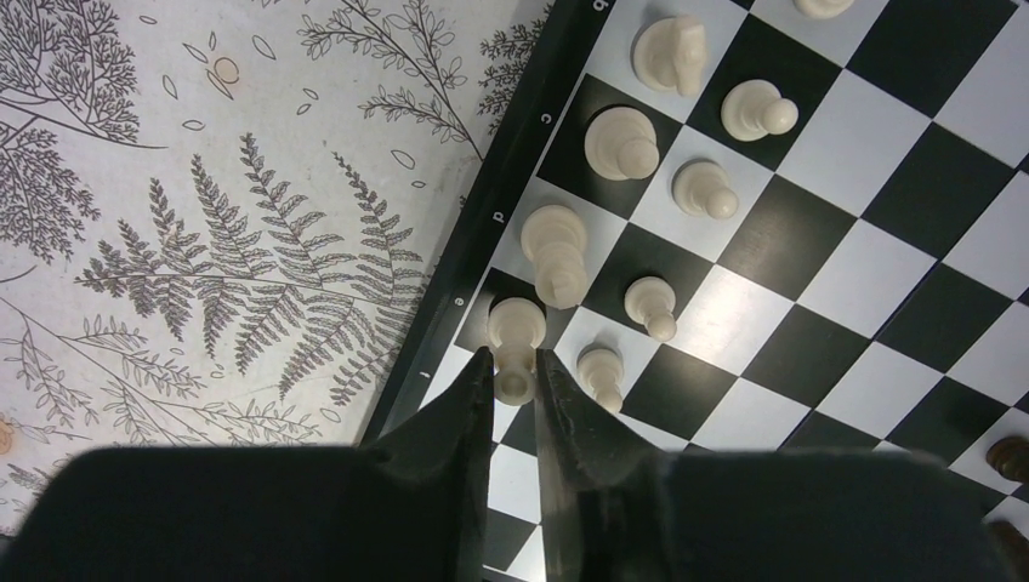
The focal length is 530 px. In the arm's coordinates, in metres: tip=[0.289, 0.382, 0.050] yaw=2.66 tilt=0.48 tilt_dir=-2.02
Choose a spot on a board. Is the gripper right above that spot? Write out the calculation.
Board: pixel (848, 344)
Spot straight below the gripper: (516, 361)
Gap right in the picture ≈ 0.112 m
Gap up in the picture ≈ -0.009 m (measured in the arm's xy plane; from this camera angle, the point appears above the landing spot)
Picture right, in the arm's axes = (cos(yaw), sin(yaw)) = (cos(2.66), sin(2.66)) = (-0.886, 0.463)
Picture up, in the arm's axes = (-sin(yaw), cos(yaw)) = (-0.463, -0.886)
Move = gap right × picture right + gap up × picture up = 0.112 × (-0.886, 0.463) + (-0.009) × (-0.463, -0.886) = (-0.095, 0.060) m
Goal = tip + move = (0.289, 0.382) + (-0.095, 0.060) = (0.194, 0.442) m
Length of the move = √((-0.095)² + 0.060²) = 0.112 m
Lined up (within 0.02 m)? 0.112 ≥ 0.02, so no
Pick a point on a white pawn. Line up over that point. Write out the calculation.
White pawn: pixel (759, 114)
Spot straight below the gripper: (516, 361)
Gap right in the picture ≈ 0.061 m
Gap up in the picture ≈ 0.066 m
Picture right, in the arm's axes = (cos(yaw), sin(yaw)) = (cos(2.66), sin(2.66)) = (-0.886, 0.463)
Picture up, in the arm's axes = (-sin(yaw), cos(yaw)) = (-0.463, -0.886)
Move = gap right × picture right + gap up × picture up = 0.061 × (-0.886, 0.463) + 0.066 × (-0.463, -0.886) = (-0.085, -0.030) m
Goal = tip + move = (0.289, 0.382) + (-0.085, -0.030) = (0.204, 0.352) m
Length of the move = √((-0.085)² + (-0.030)²) = 0.090 m
Already lined up (within 0.02 m)? 0.090 ≥ 0.02, so no
